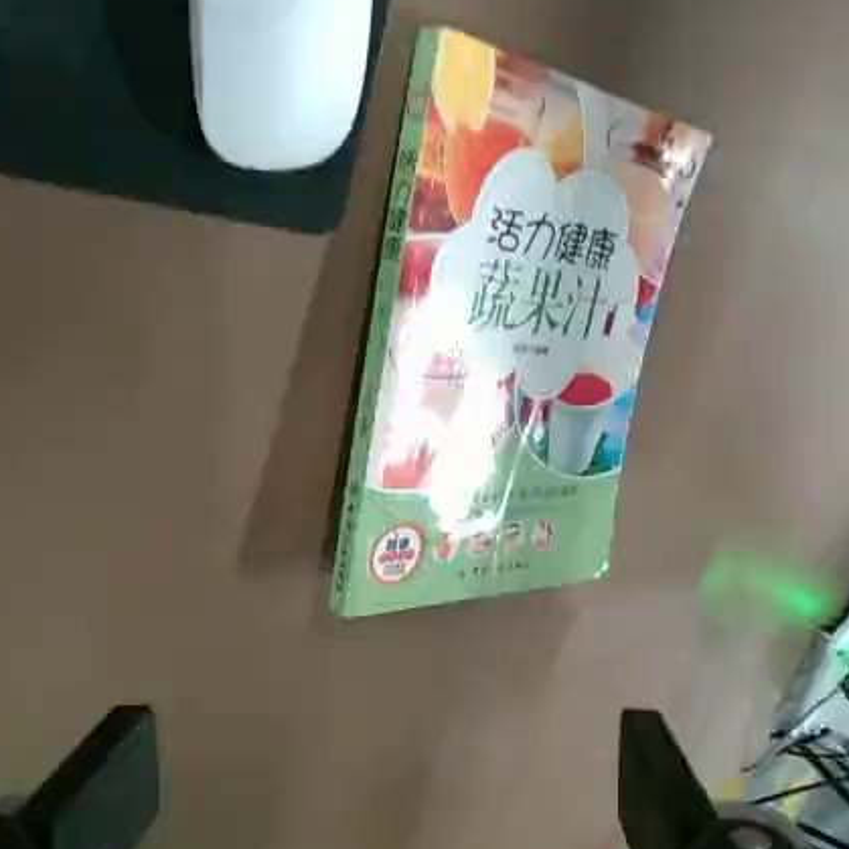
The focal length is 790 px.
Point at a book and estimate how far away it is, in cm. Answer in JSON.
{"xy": [542, 189], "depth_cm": 34.2}
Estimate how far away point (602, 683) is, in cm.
59.8
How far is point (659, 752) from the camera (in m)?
0.121
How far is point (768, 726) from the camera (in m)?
0.908
